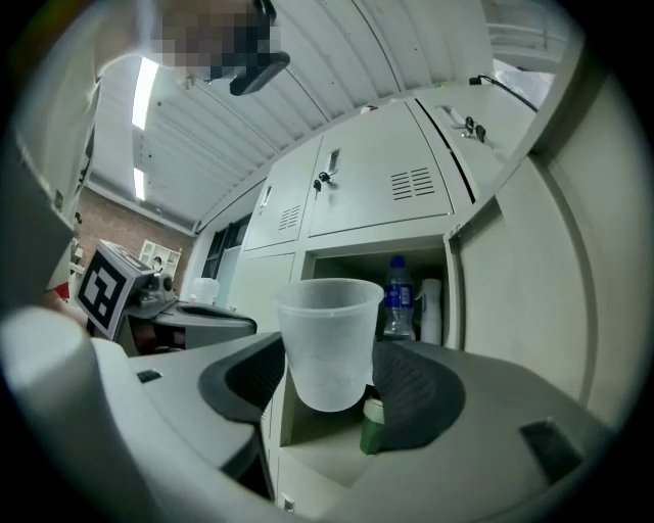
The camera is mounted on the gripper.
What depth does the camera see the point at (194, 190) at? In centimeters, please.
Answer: approximately 221.0 centimeters
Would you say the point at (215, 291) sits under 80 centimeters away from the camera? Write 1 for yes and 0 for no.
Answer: 0
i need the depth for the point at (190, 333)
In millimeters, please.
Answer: approximately 108 millimeters
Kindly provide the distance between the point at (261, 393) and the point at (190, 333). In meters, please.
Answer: approximately 0.107 meters
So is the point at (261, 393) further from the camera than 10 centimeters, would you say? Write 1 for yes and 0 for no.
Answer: 0
